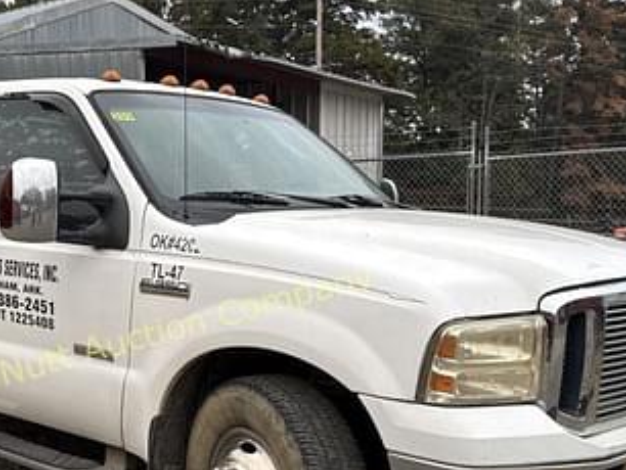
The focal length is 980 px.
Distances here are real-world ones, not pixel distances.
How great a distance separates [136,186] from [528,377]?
1.60 meters

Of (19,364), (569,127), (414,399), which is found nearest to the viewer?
(414,399)

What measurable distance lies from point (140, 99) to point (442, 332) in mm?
1924

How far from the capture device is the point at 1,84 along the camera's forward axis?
4408 mm

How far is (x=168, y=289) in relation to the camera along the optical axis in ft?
11.4

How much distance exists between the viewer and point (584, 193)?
102 feet

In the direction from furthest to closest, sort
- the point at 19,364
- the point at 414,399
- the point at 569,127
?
1. the point at 569,127
2. the point at 19,364
3. the point at 414,399

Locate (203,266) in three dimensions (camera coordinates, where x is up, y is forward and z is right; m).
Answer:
(-0.11, 3.39, -0.38)

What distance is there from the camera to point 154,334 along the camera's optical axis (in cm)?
350

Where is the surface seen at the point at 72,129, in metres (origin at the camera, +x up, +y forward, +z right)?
(0.43, 4.01, -0.99)

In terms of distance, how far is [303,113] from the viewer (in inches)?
730

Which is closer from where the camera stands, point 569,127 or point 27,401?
point 27,401

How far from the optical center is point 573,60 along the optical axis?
161ft

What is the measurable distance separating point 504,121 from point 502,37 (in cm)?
416

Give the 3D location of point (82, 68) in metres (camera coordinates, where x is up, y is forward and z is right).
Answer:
(2.64, 15.55, -3.65)

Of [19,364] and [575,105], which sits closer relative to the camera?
[19,364]

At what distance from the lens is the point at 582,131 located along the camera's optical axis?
46839 mm

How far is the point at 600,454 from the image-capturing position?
9.92ft

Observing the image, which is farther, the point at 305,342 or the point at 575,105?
the point at 575,105

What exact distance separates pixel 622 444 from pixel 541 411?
35 cm

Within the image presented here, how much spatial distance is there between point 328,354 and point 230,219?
0.72 meters

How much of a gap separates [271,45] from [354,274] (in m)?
44.7

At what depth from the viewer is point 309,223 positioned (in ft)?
11.7
